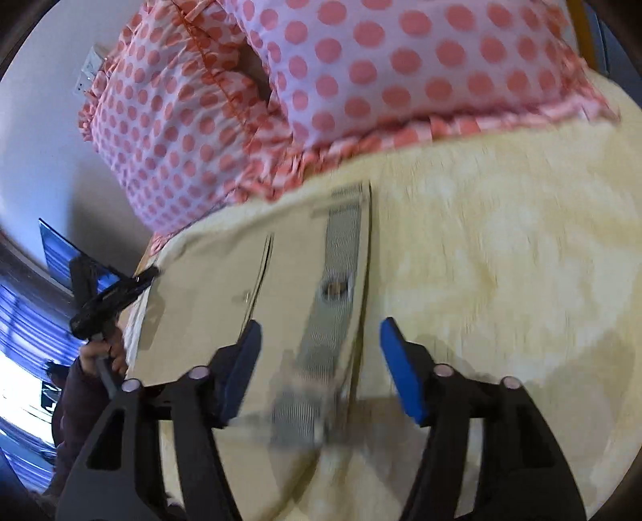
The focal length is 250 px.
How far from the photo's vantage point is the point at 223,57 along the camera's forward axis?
0.881 ft

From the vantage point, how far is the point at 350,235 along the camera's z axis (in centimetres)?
19.3

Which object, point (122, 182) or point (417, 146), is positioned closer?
point (417, 146)

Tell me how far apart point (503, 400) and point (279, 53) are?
1.080ft

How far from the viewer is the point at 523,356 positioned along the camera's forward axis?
0.093m

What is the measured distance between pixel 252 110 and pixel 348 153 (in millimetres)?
186

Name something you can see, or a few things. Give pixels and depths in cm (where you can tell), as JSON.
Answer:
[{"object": "grey-lined waistband", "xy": [341, 249], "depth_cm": 19.0}, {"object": "bright window", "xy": [24, 321]}, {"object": "pants", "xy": [209, 301], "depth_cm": 25.7}]

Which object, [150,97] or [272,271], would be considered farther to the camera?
[150,97]

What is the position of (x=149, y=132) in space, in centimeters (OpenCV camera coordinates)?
(-30.1, -22.5, 31.7)

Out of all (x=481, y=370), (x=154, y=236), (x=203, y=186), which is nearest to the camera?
(x=481, y=370)

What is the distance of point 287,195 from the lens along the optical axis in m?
0.293

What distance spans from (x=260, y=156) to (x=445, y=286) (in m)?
0.294

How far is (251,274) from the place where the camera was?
0.783 ft

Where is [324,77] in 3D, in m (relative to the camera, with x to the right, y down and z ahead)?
(0.004, -0.191, 0.209)

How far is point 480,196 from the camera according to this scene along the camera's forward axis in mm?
153

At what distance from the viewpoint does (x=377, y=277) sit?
17.1 centimetres

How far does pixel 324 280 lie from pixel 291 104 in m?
0.225

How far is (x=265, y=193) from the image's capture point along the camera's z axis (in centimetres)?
31.0
